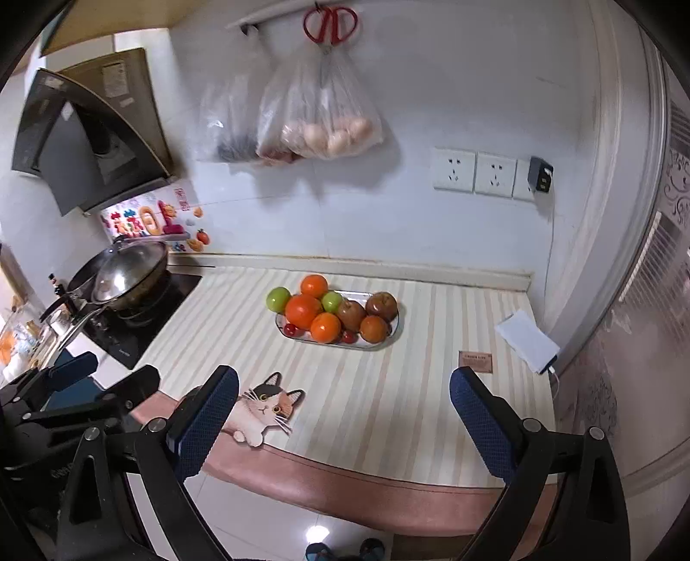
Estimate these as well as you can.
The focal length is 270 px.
(1) Where in the image do you see the white power bank, and how far from the camera (in centimetres)?
Solution: x=528, y=341, 46.9 cm
(2) Compute the depth of the surface at x=491, y=188 in camera coordinates.
Solution: 46.6 cm
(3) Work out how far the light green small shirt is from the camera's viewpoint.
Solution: no light green small shirt visible
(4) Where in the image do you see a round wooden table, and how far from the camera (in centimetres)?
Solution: can't see any round wooden table
